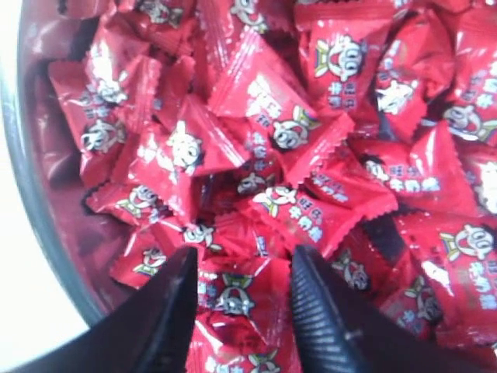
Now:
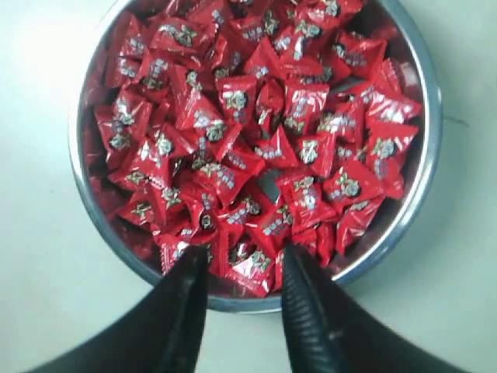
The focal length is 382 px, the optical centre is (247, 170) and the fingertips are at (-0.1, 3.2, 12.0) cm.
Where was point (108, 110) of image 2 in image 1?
[76, 72]
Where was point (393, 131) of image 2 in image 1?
out of view
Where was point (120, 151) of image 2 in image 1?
[106, 153]
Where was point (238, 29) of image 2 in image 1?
out of view
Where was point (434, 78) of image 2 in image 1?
out of view
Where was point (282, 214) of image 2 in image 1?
[416, 298]
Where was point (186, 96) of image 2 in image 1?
[232, 45]
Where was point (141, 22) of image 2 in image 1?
out of view
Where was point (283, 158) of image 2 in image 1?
[438, 196]
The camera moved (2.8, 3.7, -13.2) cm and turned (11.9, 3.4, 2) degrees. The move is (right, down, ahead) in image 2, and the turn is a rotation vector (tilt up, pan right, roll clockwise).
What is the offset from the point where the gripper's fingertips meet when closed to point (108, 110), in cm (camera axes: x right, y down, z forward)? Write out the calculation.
In image 1: (76, 72)
Lens distortion: small
With the camera's turn undone = (76, 72) rotated by (-11.9, -3.4, -2) degrees = (52, 158)
Disparity in x = 52 - 108 = -56 px
Pixels from centre = 52 - 247 = -195 px
Depth = (focal length · move right - pixels from centre · move ahead) / disparity = (382 · 2.8 - (-195) · (-13.2)) / (-56) = (1069.6 - 2574) / (-56) = -1504.4 / (-56) = 26.9 cm
Right of the camera = (x - centre x) · depth / focal length = (108 - 247) · 26.9 / 382 = -9.8 cm
Down from the camera = (y - centre y) · depth / focal length = (110 - 170) · 26.9 / 382 = -4.2 cm
Offset = (right, down, depth) - fingertips = (-9.8, -4.2, 26.9) - (-0.1, 3.2, 12.0) = (-9.7, -7.4, 14.9) cm
Between the fingers? no
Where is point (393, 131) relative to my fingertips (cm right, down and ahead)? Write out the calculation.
In image 1: out of view, so can't triangulate
Estimated depth ≈ 21.8 cm
Right of the camera = (x - centre x) · depth / focal length = (393 - 247) · 21.8 / 382 = 8.3 cm
Down from the camera = (y - centre y) · depth / focal length = (131 - 170) · 21.8 / 382 = -2.2 cm
Offset = (right, down, depth) - fingertips = (8.3, -2.2, 21.8) - (-0.1, 3.2, 12.0) = (8.4, -5.4, 9.8) cm
Between the fingers? no
